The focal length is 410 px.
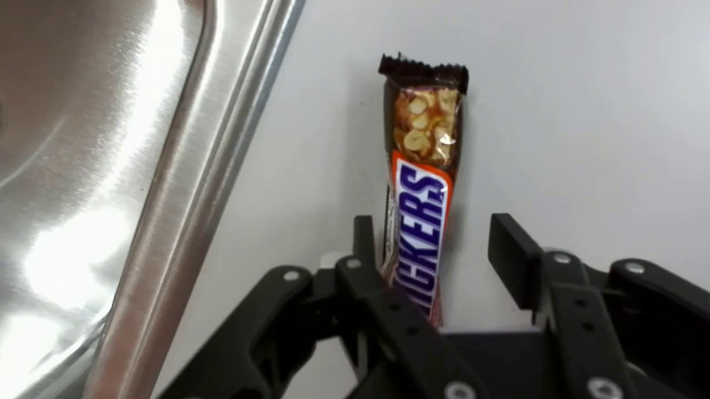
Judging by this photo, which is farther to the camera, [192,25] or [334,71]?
[192,25]

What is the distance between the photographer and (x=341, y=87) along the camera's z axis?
0.175m

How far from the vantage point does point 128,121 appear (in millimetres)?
297

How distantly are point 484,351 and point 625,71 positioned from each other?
0.449ft

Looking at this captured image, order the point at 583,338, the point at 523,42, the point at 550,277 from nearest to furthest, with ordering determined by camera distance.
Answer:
the point at 583,338, the point at 550,277, the point at 523,42

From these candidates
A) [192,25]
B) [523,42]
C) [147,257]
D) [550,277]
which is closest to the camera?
[550,277]

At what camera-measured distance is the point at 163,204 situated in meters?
0.192

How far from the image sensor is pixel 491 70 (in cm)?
16.7

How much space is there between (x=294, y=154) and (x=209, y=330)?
10.7cm

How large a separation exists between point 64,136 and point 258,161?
0.697 feet

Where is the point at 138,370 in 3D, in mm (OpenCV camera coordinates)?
(-117, 91, 218)

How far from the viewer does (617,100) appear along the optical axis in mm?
165

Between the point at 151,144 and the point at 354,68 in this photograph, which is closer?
the point at 354,68

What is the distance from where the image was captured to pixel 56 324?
323mm

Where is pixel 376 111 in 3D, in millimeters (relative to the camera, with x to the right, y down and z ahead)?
(8, -38, 176)

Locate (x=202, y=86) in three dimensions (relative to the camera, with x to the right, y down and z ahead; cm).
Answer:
(-6.7, -4.9, 17.5)

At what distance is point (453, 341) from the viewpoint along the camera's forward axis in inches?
3.63

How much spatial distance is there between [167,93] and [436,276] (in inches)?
9.14

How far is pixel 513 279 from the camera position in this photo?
0.143 meters

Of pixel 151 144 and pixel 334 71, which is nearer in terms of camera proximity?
pixel 334 71

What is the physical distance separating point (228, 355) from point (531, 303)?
95 millimetres

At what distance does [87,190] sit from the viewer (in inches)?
12.37

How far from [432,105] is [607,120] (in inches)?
3.00
